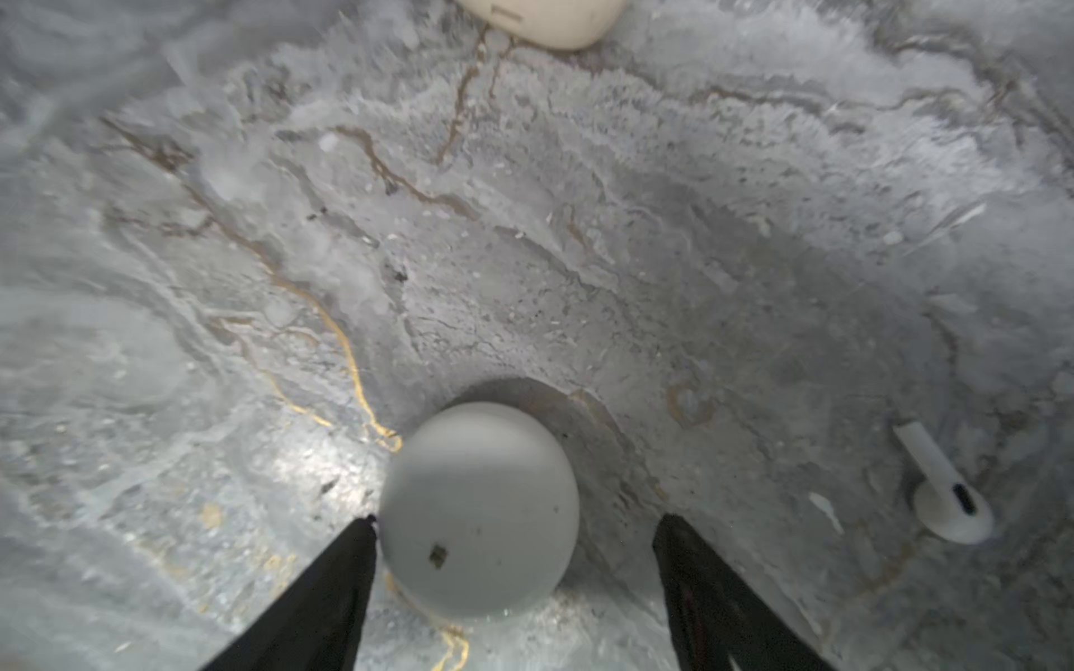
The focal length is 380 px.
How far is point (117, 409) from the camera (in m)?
0.10
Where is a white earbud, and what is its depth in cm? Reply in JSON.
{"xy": [944, 494], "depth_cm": 10.0}
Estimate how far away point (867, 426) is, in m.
0.11
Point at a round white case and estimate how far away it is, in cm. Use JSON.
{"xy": [480, 508], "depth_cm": 8.6}
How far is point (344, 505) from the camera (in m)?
0.10
